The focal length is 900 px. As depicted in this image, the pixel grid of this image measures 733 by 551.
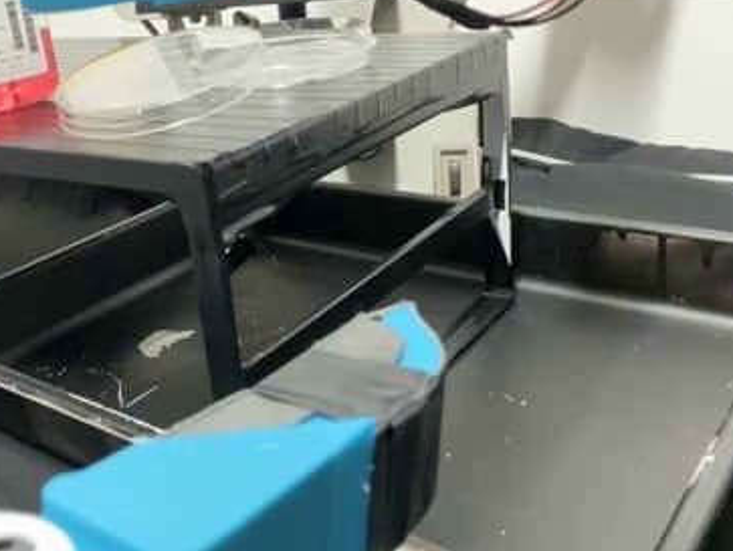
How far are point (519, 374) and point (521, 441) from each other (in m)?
0.054

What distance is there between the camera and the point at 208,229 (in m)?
0.290

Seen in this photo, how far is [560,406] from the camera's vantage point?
415mm

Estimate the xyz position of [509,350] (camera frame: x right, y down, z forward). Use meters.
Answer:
(0.071, 0.037, 0.463)

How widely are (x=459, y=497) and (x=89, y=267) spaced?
28.0 cm

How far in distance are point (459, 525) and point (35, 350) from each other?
10.81 inches

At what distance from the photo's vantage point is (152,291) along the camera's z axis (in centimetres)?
56.4

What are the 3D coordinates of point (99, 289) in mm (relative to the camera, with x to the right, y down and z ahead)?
(-164, 9, 542)

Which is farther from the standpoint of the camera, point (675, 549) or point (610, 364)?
point (610, 364)

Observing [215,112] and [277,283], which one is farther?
[277,283]

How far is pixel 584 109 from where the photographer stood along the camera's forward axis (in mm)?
785

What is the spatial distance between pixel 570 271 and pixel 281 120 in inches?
9.42

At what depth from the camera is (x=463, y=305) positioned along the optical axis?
1.677ft

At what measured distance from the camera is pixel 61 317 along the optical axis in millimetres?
521

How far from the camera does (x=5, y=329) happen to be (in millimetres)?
491

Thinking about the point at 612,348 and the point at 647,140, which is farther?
the point at 647,140

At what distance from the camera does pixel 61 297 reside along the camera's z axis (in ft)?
1.704
